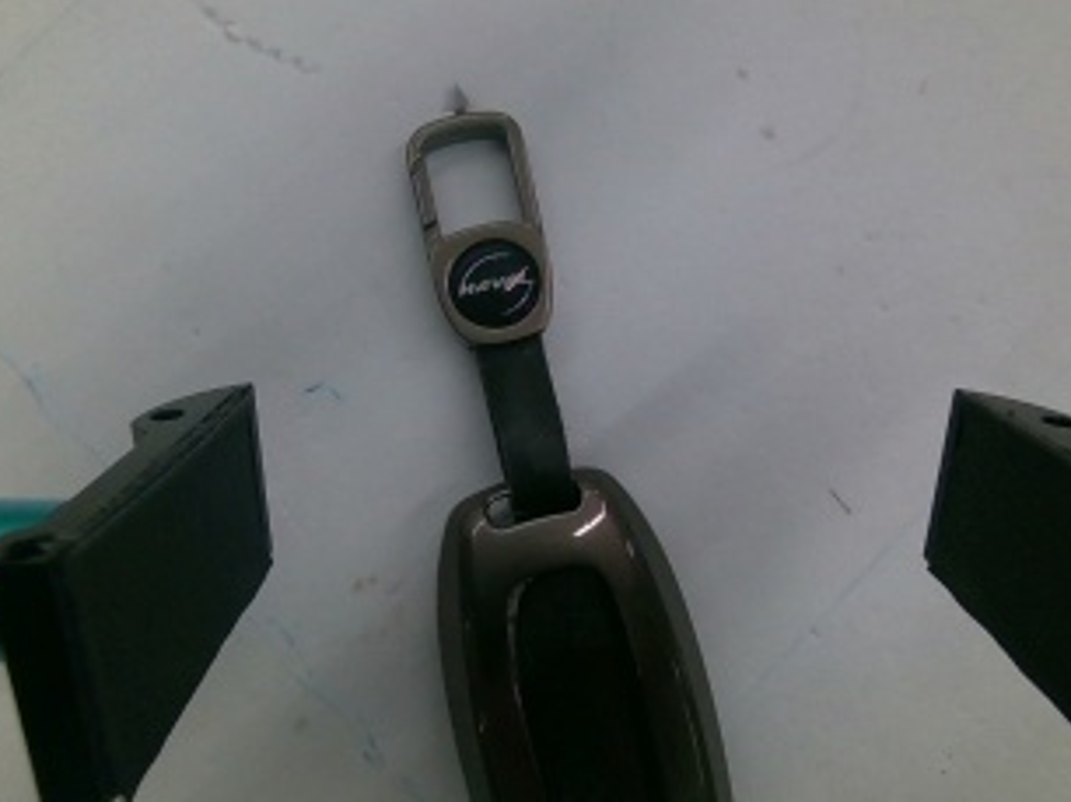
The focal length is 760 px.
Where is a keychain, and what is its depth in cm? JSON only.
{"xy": [575, 674], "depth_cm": 11.5}
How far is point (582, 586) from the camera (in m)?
0.116
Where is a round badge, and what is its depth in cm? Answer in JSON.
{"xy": [491, 271], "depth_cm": 12.9}
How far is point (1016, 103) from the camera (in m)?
0.147
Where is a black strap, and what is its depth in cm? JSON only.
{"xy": [512, 362], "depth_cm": 12.8}
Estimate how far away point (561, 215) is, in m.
0.141
